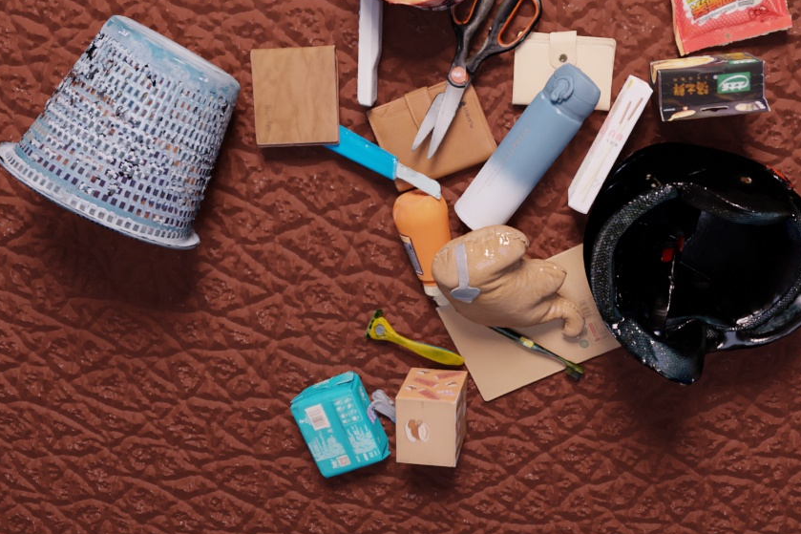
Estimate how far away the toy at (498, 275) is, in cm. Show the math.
Edge pixels: (437, 285), (575, 304)
Actual size across the view ≈ 16.9 cm
Size in the image = √((575 − 437)² + (304 − 285)²) = 139 px
Focal length ≈ 880 px
Distance from the camera = focal length × actual size ÷ size in the image = 880 × 16.9 ÷ 139 = 107.0 cm
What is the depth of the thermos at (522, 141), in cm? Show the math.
Edge pixels: (586, 74), (469, 228)
Actual size across the view ≈ 22.4 cm
Size in the image = √((586 − 469)² + (228 − 74)²) = 193 px
Distance from the camera = focal length × actual size ÷ size in the image = 880 × 22.4 ÷ 193 = 102.1 cm
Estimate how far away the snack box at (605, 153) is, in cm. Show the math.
Edge pixels: (642, 80), (573, 210)
Actual size across the view ≈ 16.9 cm
Size in the image = √((642 − 573)² + (210 − 80)²) = 147 px
Distance from the camera = focal length × actual size ÷ size in the image = 880 × 16.9 ÷ 147 = 101.2 cm
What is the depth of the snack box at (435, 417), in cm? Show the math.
Edge pixels: (429, 368), (429, 465)
Actual size across the view ≈ 12.5 cm
Size in the image = 465 − 368 = 97 px
Distance from the camera = focal length × actual size ÷ size in the image = 880 × 12.5 ÷ 97 = 113.4 cm
